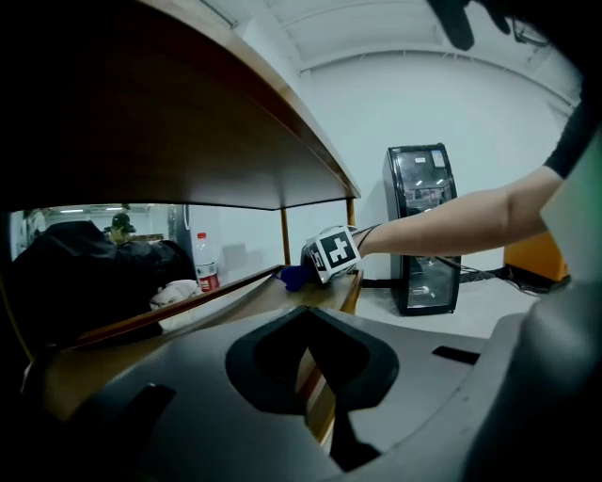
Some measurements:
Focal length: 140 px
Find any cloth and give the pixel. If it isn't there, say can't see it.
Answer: (293, 276)
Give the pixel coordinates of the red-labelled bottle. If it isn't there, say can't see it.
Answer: (202, 265)
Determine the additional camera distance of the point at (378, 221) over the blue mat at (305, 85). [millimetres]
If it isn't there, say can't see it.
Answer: can't see it
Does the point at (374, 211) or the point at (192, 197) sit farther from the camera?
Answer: Between the point at (374, 211) and the point at (192, 197), the one lying at greater depth is the point at (374, 211).
